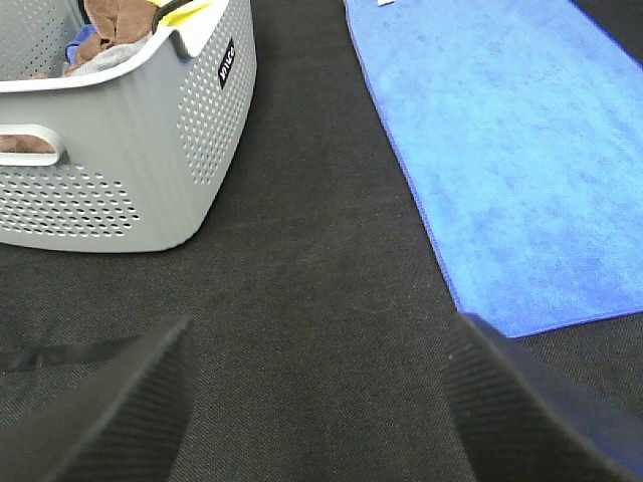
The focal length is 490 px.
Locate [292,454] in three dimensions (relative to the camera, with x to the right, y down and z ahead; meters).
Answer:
(-0.018, 0.160, 0.339)

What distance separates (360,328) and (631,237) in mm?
261

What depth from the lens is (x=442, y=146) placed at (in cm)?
53.4

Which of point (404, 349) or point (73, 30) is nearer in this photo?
point (404, 349)

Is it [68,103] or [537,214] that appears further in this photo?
[537,214]

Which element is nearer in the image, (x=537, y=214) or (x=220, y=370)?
(x=220, y=370)

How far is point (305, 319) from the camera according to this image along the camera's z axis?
1.329ft

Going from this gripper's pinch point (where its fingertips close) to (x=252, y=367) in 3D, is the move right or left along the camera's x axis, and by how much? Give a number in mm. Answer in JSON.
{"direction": "left", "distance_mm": 51}

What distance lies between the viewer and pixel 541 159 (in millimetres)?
515

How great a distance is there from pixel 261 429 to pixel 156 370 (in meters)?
0.28

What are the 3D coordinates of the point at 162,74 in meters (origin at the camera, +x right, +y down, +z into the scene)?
(-0.115, -0.105, 0.364)

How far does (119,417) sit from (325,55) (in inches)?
24.79

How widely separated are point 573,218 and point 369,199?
189 millimetres

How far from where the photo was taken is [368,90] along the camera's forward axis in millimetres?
604

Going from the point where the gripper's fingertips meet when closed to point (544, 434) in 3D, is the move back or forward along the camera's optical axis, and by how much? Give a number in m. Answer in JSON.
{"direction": "back", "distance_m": 0.045}

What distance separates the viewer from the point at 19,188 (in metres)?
0.40

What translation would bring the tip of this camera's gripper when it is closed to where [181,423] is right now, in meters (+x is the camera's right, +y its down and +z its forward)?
(-0.030, 0.013, -0.011)

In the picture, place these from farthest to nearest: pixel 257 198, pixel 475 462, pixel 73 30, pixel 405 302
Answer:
1. pixel 73 30
2. pixel 257 198
3. pixel 405 302
4. pixel 475 462

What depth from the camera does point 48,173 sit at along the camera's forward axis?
381mm

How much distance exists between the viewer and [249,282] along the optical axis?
0.43 meters

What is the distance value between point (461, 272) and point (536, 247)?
0.07 meters

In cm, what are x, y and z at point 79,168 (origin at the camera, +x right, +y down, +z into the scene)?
(-18.0, -3.8, 37.5)

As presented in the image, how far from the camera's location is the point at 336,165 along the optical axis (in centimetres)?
52.2

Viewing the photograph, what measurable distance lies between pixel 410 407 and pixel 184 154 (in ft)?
0.87

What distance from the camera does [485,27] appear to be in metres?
0.68

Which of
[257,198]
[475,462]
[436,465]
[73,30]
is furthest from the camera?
[73,30]

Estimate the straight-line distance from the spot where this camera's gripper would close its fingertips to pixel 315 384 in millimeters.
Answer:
265
